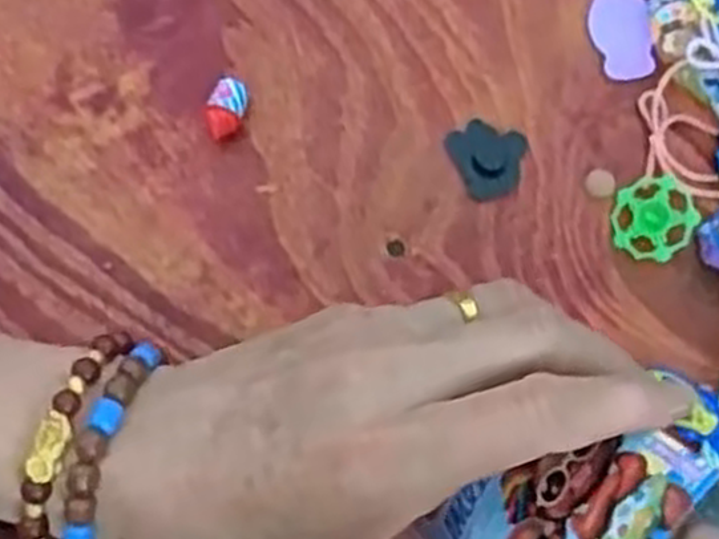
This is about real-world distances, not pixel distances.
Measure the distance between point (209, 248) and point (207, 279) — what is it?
0.036ft

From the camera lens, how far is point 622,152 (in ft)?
1.245

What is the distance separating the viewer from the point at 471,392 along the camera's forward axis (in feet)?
0.864

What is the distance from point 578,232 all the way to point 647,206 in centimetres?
2.5

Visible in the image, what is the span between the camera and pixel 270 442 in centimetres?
26.8

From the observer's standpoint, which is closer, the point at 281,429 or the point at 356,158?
the point at 281,429

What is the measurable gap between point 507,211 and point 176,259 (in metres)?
0.117

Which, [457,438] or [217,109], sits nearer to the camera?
[457,438]

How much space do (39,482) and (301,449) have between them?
0.071 meters

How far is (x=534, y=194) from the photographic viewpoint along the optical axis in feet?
1.235

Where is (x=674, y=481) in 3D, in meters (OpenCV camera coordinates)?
(0.075, 0.050, 0.249)

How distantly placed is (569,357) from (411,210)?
0.406 feet

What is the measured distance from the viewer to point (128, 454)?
280 mm

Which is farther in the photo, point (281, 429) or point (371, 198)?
point (371, 198)

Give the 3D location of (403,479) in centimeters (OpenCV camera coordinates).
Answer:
(1.1, 5.1, 25.5)

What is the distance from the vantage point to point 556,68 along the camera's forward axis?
0.386 metres

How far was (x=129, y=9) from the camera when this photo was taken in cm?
39.3

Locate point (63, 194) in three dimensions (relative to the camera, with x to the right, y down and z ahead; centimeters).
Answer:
(-10.5, -2.7, 38.1)

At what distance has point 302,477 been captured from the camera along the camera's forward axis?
0.852 ft

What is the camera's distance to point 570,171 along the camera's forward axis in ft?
1.240

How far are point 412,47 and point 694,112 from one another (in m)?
0.105
